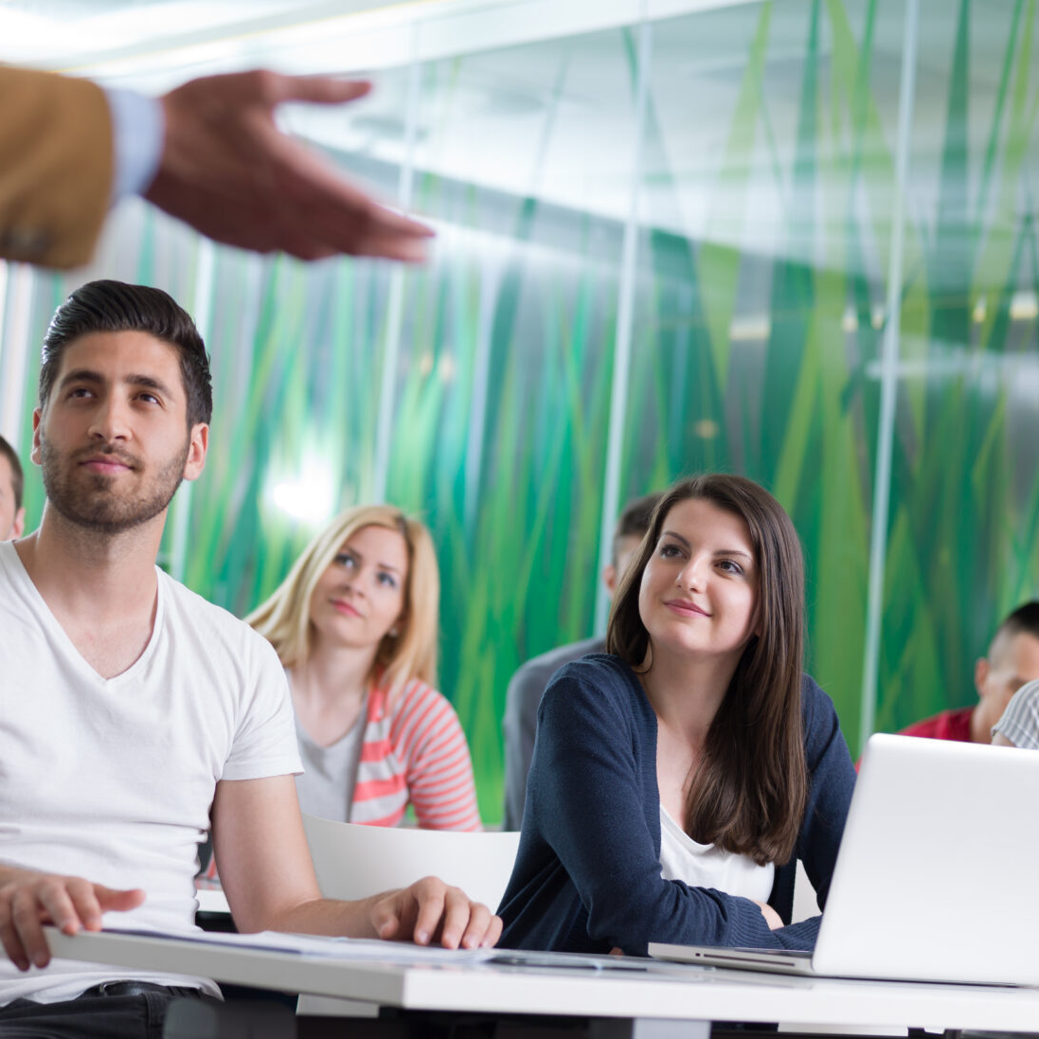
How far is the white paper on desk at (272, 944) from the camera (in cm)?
168.9
